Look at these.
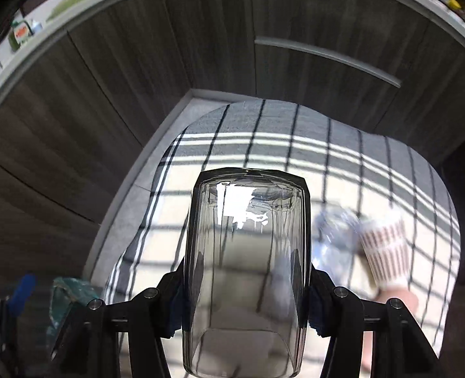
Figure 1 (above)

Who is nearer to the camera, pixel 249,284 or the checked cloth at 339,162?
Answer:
Pixel 249,284
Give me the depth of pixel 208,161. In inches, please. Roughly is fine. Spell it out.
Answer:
Twelve inches
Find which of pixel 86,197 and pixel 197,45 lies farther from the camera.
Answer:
Pixel 197,45
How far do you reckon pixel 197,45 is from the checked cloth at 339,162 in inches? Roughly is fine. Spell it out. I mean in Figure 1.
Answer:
Thirty-three inches
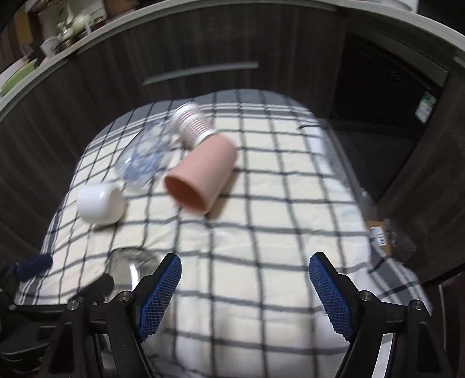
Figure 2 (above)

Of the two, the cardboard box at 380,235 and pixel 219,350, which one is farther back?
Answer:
The cardboard box at 380,235
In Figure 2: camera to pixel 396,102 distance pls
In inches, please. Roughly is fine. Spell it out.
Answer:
Sixteen inches
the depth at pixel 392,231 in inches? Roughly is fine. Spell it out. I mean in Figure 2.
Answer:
Eighteen inches
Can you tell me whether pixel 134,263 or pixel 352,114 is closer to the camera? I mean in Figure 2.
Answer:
Pixel 134,263
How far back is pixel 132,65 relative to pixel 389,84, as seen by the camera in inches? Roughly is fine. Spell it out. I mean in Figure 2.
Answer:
Fourteen inches
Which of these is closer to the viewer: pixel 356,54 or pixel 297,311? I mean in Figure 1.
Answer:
Pixel 297,311
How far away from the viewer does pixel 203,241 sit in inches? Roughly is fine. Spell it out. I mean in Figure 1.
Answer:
Three inches
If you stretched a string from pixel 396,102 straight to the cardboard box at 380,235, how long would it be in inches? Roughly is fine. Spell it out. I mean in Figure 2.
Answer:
Sixteen inches
